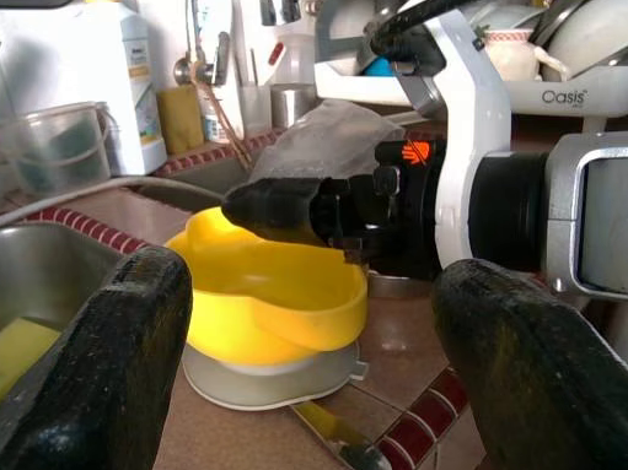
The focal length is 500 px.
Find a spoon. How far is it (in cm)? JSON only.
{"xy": [342, 438], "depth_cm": 21.0}
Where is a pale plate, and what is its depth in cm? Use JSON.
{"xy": [268, 381], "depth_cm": 23.7}
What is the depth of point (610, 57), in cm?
59.9
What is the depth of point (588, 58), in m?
0.62
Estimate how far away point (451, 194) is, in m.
0.18
